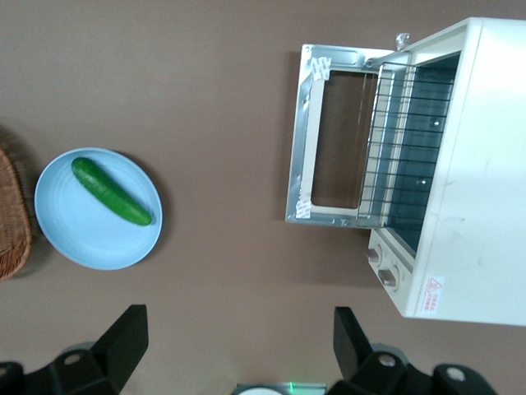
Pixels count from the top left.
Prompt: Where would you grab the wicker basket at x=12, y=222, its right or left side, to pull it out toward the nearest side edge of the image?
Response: left

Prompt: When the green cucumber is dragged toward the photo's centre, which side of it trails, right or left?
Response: left

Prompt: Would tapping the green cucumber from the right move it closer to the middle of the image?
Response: no

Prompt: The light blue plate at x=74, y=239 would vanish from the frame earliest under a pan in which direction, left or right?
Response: right

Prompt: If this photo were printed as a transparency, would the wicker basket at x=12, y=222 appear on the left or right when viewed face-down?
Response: right

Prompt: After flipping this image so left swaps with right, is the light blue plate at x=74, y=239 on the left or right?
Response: right

